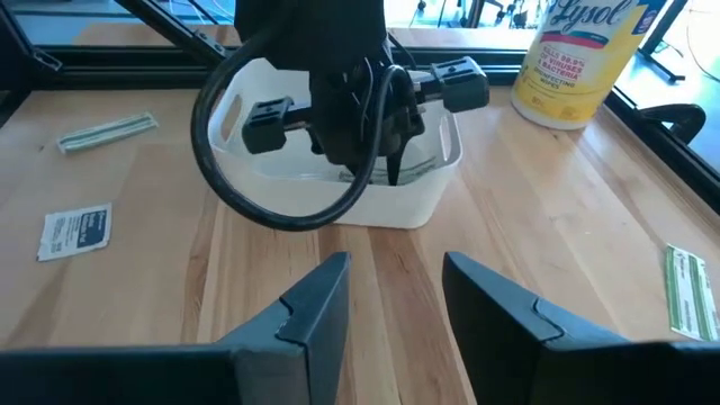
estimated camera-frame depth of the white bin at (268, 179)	27.8 cm
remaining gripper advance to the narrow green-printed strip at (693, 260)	19.5 cm
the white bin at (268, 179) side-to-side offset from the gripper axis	8.6 cm left
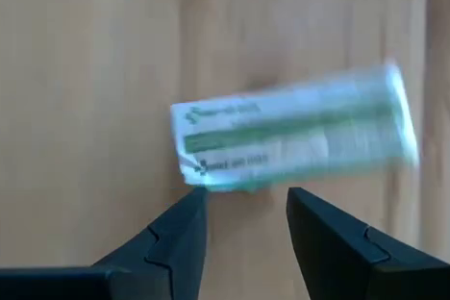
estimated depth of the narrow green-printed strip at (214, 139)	11.7 cm
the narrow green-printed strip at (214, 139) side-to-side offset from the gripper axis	1.3 cm left
